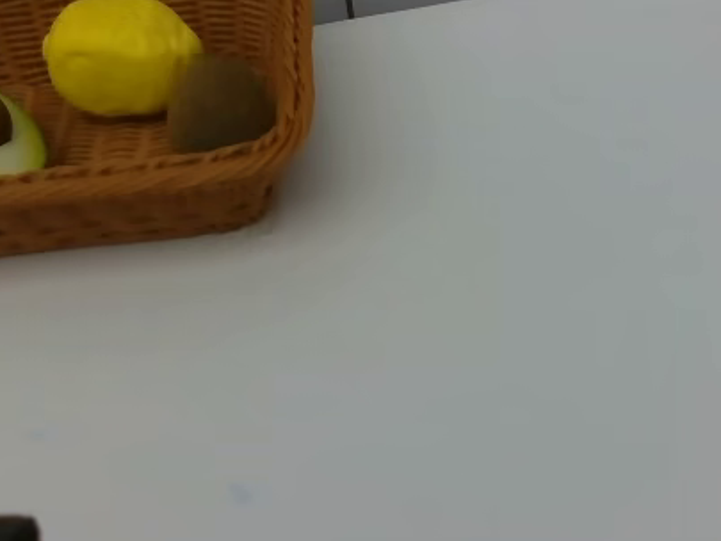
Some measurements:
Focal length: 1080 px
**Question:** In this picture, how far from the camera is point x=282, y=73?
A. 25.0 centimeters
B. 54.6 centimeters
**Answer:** B

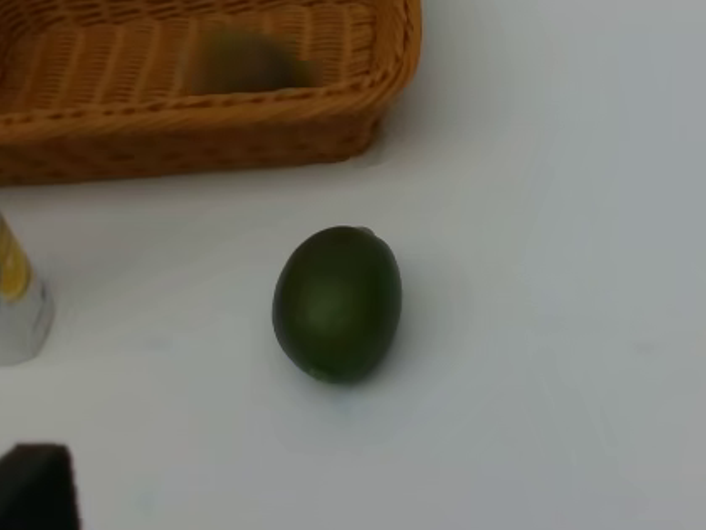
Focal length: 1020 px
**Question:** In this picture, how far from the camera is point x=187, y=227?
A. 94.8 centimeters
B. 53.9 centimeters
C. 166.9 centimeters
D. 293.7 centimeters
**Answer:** B

